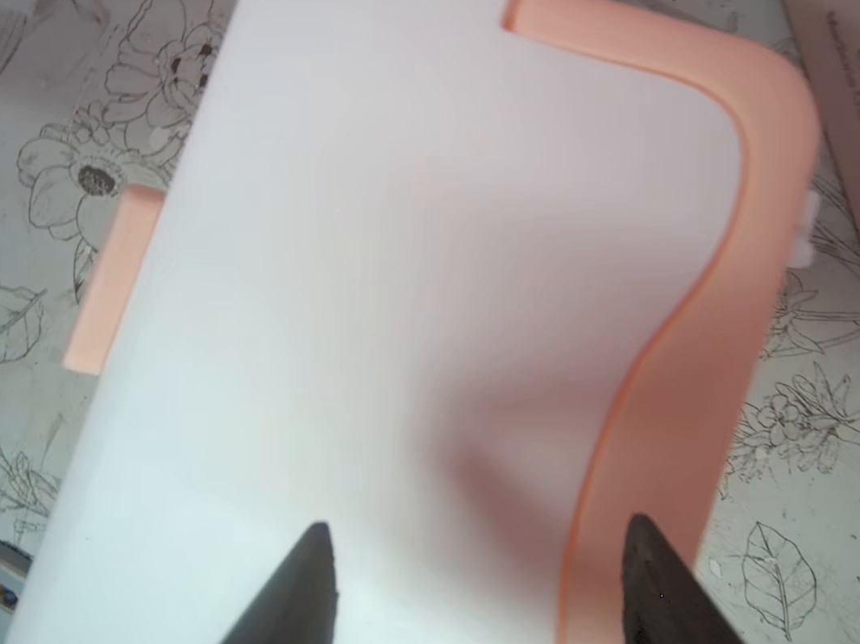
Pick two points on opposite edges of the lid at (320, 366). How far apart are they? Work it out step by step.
True span ≈ 16.1 cm
Endpoints: (88, 294), (715, 490)
Span in pixels = sqrt((715 - 88)^2 + (490 - 294)^2) = 657 px
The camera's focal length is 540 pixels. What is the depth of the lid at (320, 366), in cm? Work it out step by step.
Depth = focal length * true span / span in pixels = 540 * 16.1 / 657 = 13.2 cm
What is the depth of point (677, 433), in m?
0.123
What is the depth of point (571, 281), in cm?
12.8
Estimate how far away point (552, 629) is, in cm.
12.2
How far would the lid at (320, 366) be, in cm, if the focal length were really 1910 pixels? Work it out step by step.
Depth = focal length * true span / span in pixels = 1910 * 16.1 / 657 = 46.8 cm
